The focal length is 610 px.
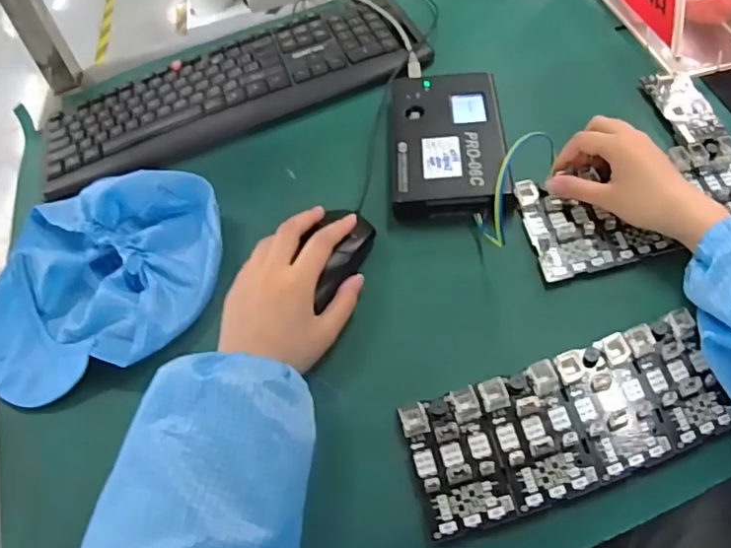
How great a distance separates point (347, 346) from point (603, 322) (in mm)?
189

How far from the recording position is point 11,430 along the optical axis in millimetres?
444

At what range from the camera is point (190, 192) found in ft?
1.697

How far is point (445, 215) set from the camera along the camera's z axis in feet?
1.612

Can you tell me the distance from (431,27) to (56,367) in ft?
1.680

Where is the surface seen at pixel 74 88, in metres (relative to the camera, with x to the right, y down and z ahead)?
(-0.376, -0.237, 0.700)

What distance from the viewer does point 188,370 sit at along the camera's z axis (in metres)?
0.383

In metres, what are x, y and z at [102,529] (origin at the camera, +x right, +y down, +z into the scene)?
(-0.170, 0.174, 0.354)

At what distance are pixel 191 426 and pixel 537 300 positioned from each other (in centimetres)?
26.1

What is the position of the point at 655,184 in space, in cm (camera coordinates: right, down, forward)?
(22.0, -6.3, 42.0)

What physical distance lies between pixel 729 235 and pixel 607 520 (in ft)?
0.675

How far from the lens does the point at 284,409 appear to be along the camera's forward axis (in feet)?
1.240

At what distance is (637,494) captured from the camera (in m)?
0.354

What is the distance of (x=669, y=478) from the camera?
0.354 m

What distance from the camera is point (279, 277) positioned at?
0.425m

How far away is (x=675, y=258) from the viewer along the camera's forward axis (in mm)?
438
